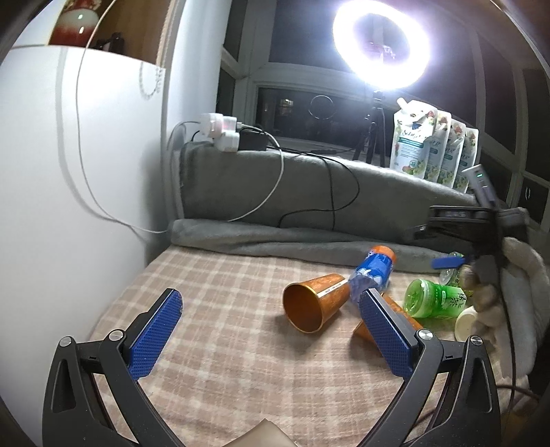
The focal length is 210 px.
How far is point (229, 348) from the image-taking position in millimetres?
226

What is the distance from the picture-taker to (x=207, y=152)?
0.403m

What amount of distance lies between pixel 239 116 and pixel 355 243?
0.934 meters

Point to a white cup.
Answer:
(466, 322)

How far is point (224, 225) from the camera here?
42.8 cm

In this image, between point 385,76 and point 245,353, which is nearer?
point 245,353

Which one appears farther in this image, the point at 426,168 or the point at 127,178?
the point at 426,168

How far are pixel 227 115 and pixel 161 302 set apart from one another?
43.53 inches

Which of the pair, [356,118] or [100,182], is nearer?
[100,182]

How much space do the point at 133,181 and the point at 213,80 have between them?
464 mm

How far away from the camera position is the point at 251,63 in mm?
890

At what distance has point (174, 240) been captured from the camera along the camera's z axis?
0.410m

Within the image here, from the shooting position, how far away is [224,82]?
0.828m

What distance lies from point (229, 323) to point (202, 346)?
52 mm

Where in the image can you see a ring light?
[382, 43]

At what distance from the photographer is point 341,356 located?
0.226 meters

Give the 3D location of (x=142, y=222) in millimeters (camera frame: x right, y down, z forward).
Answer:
(-273, -12, 392)

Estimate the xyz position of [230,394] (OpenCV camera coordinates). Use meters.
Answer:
(-0.042, 0.175, 0.170)

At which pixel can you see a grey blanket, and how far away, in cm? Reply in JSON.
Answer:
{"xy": [309, 193], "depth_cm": 41.0}

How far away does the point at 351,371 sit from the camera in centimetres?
20.3
